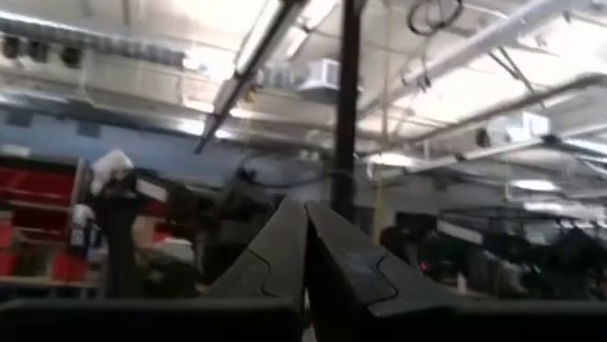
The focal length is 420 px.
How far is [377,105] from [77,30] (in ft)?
8.55

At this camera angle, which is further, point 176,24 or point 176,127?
point 176,127

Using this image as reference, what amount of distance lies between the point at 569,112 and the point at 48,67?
4.81 m

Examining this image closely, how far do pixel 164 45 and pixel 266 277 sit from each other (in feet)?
11.44

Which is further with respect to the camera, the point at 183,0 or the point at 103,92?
the point at 103,92

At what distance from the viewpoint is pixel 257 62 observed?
2.93 meters

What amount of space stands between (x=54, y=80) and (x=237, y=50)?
77.78 inches

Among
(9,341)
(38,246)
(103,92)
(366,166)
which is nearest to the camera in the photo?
(9,341)

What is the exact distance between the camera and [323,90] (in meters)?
3.58

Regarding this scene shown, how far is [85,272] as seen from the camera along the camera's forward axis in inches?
105.59

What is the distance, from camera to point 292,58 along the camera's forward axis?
11.447 ft

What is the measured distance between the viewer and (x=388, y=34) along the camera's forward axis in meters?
3.17

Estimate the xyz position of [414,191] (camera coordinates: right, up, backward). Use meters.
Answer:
(1.270, -0.227, -4.977)

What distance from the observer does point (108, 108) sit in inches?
169.45

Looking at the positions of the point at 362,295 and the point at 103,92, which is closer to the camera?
the point at 362,295

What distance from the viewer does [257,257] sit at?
72 millimetres

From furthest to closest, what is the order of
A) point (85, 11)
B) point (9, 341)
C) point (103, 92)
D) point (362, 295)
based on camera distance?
1. point (103, 92)
2. point (85, 11)
3. point (362, 295)
4. point (9, 341)

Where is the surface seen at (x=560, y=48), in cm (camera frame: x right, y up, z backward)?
(187.3, 89.3, -316.2)

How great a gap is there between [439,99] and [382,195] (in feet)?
4.29

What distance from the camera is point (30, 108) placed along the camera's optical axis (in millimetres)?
4396

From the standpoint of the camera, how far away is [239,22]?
123.48 inches

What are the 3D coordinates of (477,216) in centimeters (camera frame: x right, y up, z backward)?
(193.4, -49.7, -488.8)

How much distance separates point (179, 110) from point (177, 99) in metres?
0.15
